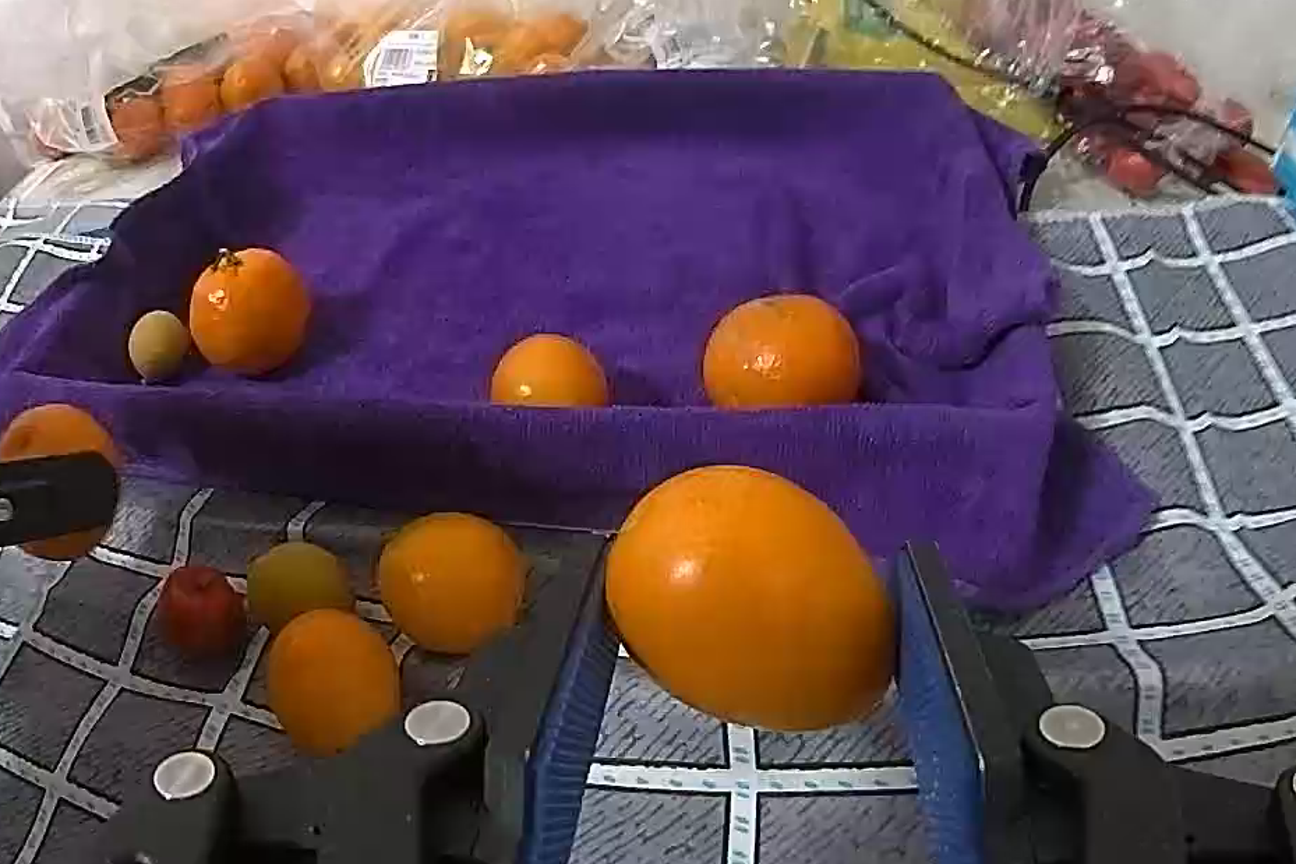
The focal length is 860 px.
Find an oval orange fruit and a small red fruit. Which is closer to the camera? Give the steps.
Oval orange fruit: pixel (741, 593), depth ≈ 9.8 cm
Small red fruit: pixel (198, 606), depth ≈ 17.5 cm
Comparison: 9.8 < 17.5
Answer: oval orange fruit
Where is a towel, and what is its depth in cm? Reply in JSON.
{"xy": [610, 210], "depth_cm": 33.2}
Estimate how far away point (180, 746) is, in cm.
15.7
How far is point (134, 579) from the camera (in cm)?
19.6
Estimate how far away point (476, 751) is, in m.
0.07
